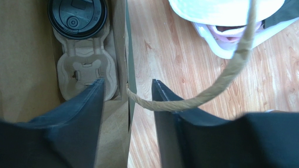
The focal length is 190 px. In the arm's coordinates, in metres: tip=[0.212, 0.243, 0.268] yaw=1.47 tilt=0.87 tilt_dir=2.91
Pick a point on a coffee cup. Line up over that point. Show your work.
Coffee cup: at (77, 10)
Spot straight below the gripper: (112, 67)
Error right in the image ≈ -0.060 m
Error up in the image ≈ 0.097 m
Image right, in the arm's axes = (cos(yaw), sin(yaw)) = (cos(1.47), sin(1.47)) = (0.101, 0.995)
Image up, in the arm's axes = (-sin(yaw), cos(yaw)) = (-0.995, 0.101)
Move = error right * image right + error up * image up = -0.060 * (0.101, 0.995) + 0.097 * (-0.995, 0.101) = (-0.103, -0.050) m
Goal = tip + move = (0.212, 0.243) + (-0.103, -0.050) = (0.109, 0.193) m
Length of the move = sqrt((-0.103)^2 + (-0.050)^2) = 0.114 m
Lined up already (within 0.02 m)? 0.114 >= 0.02, so no
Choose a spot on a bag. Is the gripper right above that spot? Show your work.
Bag: at (0, 44)
Spot straight below the gripper: (112, 67)
Error right in the image ≈ -0.138 m
Error up in the image ≈ 0.036 m
Image right, in the arm's axes = (cos(yaw), sin(yaw)) = (cos(1.47), sin(1.47)) = (0.101, 0.995)
Image up, in the arm's axes = (-sin(yaw), cos(yaw)) = (-0.995, 0.101)
Move = error right * image right + error up * image up = -0.138 * (0.101, 0.995) + 0.036 * (-0.995, 0.101) = (-0.050, -0.134) m
Goal = tip + move = (0.212, 0.243) + (-0.050, -0.134) = (0.162, 0.109) m
Length of the move = sqrt((-0.050)^2 + (-0.134)^2) = 0.143 m
Lined up (within 0.02 m)? 0.143 >= 0.02, so no
